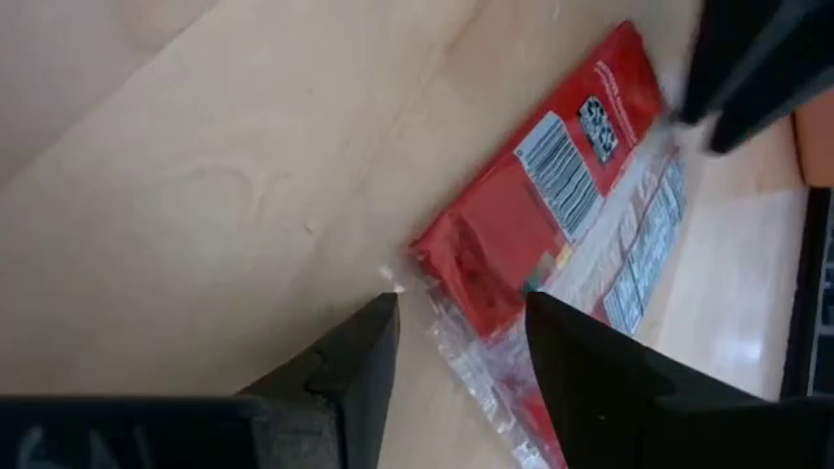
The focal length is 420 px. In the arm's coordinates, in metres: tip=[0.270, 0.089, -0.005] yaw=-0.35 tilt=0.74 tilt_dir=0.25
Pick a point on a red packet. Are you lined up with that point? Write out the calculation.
Red packet: at (497, 242)
Where the gripper would land if lowered vertically: (455, 307)
Error right in the picture: about 0.016 m
Error up in the picture: about 0.017 m
Picture right, in the arm's axes = (cos(yaw), sin(yaw)) = (cos(-0.35), sin(-0.35)) = (0.939, -0.343)
Picture up, in the arm's axes = (-sin(yaw), cos(yaw)) = (0.343, 0.939)
Move = error right * picture right + error up * picture up = 0.016 * (0.939, -0.343) + 0.017 * (0.343, 0.939) = (0.021, 0.010) m
Goal = tip + move = (0.270, 0.089) + (0.021, 0.010) = (0.291, 0.099) m
Distance to move = sqrt(0.021^2 + 0.010^2) = 0.023 m
Lined up (within 0.02 m)? 0.023 >= 0.02, so no
